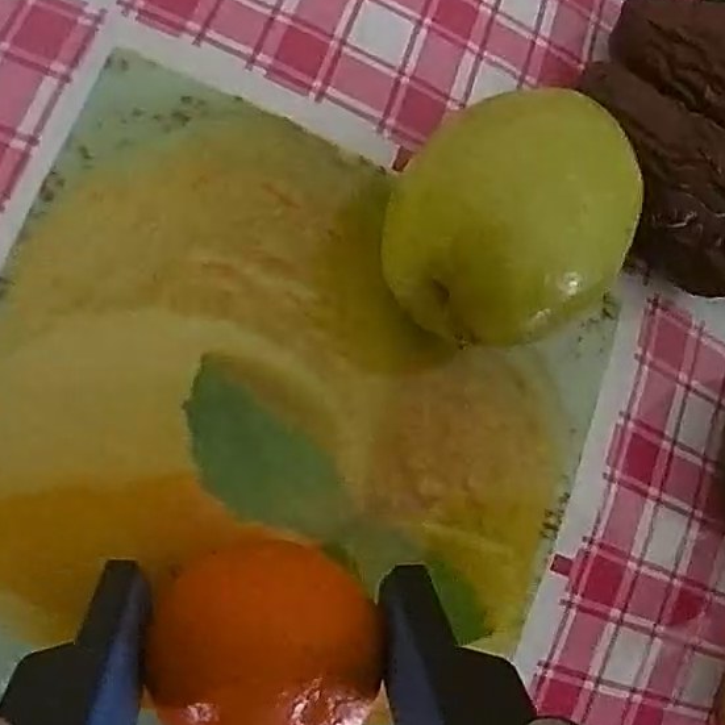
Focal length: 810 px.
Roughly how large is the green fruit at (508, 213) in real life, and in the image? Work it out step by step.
Real size ≈ 3.7 cm
Endpoints: (450, 116), (570, 317)
Apparent size = √((570 - 450)² + (317 - 116)²) = 234 px
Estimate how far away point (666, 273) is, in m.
0.148
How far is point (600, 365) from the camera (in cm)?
15.3
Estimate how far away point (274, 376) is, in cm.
13.7
